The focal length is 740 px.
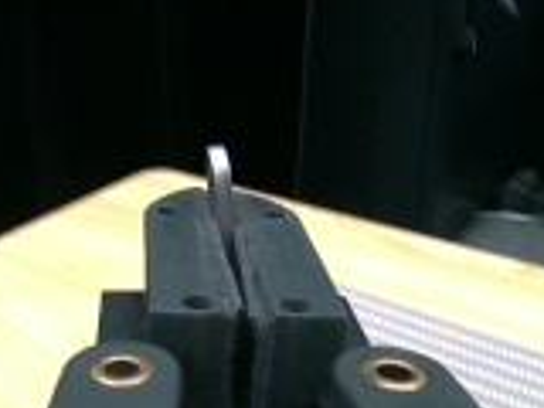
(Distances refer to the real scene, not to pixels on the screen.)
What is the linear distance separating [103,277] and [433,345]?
8.55 inches

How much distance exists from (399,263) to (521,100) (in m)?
1.565

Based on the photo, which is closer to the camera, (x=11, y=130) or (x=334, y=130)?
(x=11, y=130)

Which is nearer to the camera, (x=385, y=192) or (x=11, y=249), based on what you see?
(x=11, y=249)

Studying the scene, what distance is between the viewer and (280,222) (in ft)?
0.323

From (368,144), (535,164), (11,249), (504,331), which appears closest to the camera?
(504,331)

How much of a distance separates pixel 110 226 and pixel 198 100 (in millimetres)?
1042

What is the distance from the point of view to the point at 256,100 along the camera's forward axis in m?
1.534

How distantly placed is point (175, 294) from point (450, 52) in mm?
1492

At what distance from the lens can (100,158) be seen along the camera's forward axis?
4.996 ft

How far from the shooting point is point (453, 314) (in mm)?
458

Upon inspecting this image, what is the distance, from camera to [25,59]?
1.318 metres

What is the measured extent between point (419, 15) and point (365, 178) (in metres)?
0.356

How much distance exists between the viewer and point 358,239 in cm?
55.2

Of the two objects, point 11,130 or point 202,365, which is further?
point 11,130

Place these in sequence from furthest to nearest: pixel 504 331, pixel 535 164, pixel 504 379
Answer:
pixel 535 164
pixel 504 331
pixel 504 379

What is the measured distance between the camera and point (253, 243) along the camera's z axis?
3.63 inches

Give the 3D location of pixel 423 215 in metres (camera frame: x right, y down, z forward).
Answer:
(0.308, 0.025, 1.622)

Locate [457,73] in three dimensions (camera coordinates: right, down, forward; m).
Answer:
(0.363, -0.264, 1.564)

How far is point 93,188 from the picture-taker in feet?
5.012

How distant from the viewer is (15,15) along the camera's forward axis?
1278 mm

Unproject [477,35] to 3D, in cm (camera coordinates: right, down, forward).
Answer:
(41.4, -34.8, 160.8)

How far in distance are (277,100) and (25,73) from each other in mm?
502
